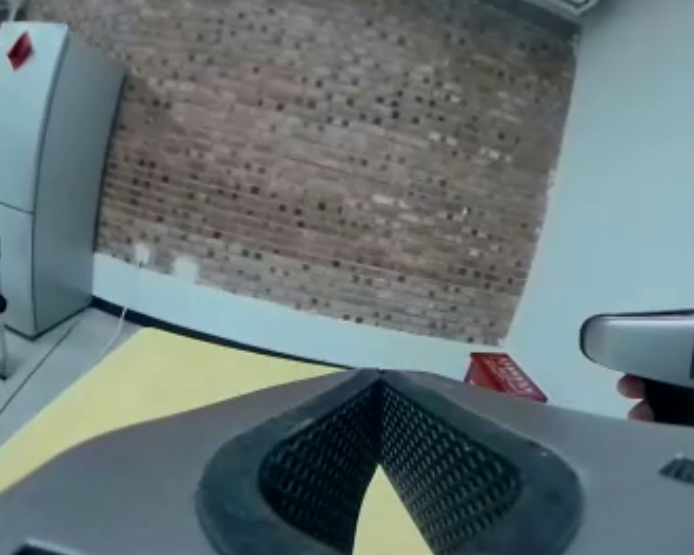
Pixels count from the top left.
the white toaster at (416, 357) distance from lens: No white toaster visible.
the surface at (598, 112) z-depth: 122 centimeters.
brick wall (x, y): (328, 163)
